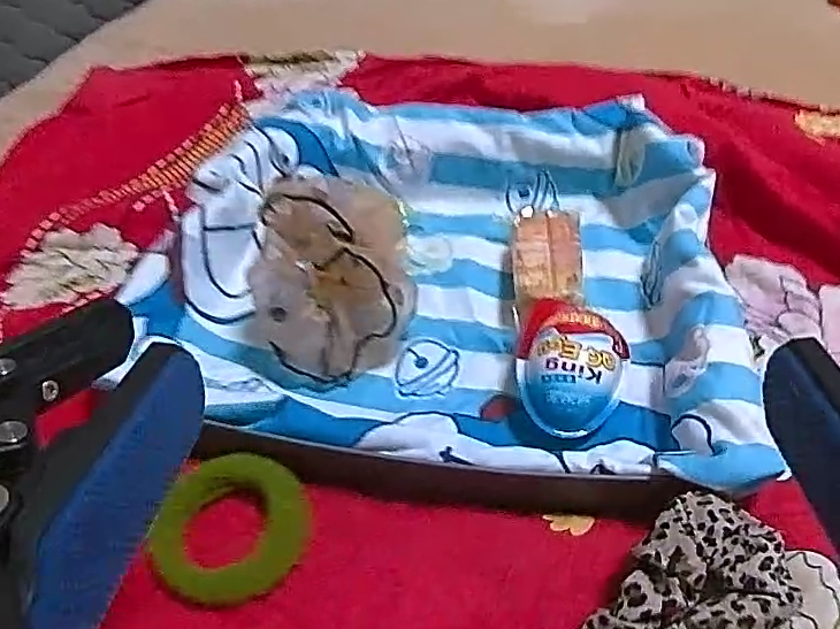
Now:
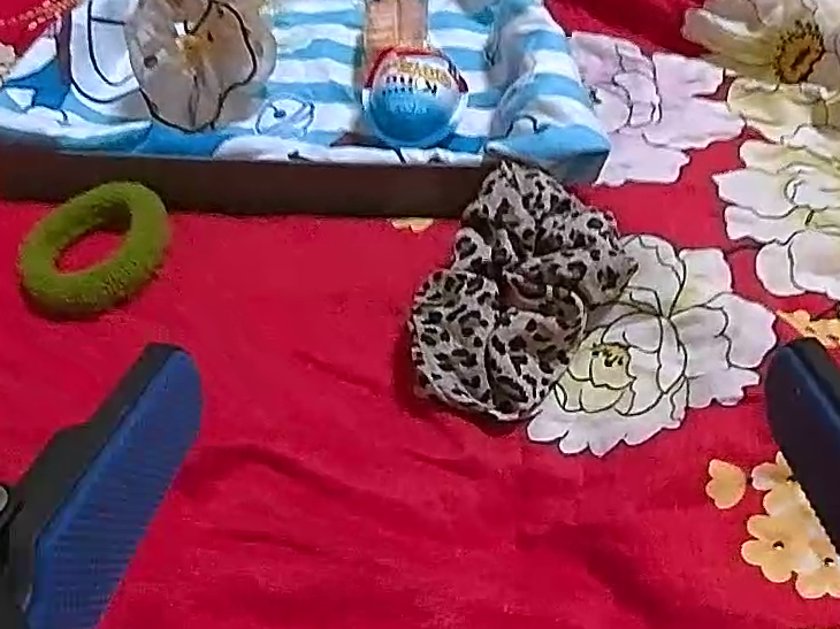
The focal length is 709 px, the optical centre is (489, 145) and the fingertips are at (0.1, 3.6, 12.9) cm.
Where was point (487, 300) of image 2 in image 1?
out of view
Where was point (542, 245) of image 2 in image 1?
[712, 587]
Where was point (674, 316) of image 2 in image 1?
out of view
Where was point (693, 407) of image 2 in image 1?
out of view
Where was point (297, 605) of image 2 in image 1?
out of view
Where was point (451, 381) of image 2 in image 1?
out of view
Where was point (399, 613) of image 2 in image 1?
out of view
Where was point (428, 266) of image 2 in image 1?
[591, 599]
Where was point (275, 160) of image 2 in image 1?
[424, 459]
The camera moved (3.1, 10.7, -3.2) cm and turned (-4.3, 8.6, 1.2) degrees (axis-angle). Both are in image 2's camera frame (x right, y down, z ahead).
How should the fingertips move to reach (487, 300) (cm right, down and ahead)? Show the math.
Match in image 1: out of view, so can't triangulate
Depth by eye ≈ 24.6 cm
Right of the camera = (x - centre x) * depth / focal length = (487 - 489) * 24.6 / 709 = -0.1 cm
Down from the camera = (y - centre y) * depth / focal length = (300 - 145) * 24.6 / 709 = 5.4 cm
From the fingertips = (right, down, depth) - fingertips = (-0.1, 5.4, 24.6) - (0.1, 3.6, 12.9) = (-0.2, 1.8, 11.7) cm
Would closing now pinch that exact spot? no
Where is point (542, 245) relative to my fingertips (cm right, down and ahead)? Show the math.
Match in image 1: (712, 587)
Lens distortion: too large to triangulate
Depth by eye ≈ 27.5 cm
Right of the camera = (x - centre x) * depth / focal length = (542 - 489) * 27.5 / 709 = 2.1 cm
Down from the camera = (y - centre y) * depth / focal length = (245 - 145) * 27.5 / 709 = 3.9 cm
From the fingertips = (right, down, depth) - fingertips = (2.1, 3.9, 27.5) - (0.1, 3.6, 12.9) = (2.0, 0.3, 14.6) cm
Would closing now pinch that exact spot? no
